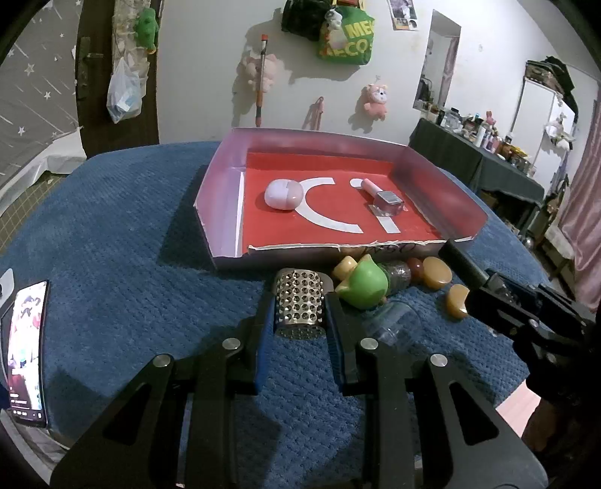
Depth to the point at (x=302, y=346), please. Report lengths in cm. It's roughly 15.7 centimeters from the lens.
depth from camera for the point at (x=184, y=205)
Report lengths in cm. Depth: 26.6 centimeters.
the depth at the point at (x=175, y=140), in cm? Its depth is about 132.4 centimeters.
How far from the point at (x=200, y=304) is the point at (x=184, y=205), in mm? Close to 150 millimeters.
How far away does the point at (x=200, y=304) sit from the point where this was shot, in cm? Maybe 17.0 centimeters.
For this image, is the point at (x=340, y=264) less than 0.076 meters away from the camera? No.
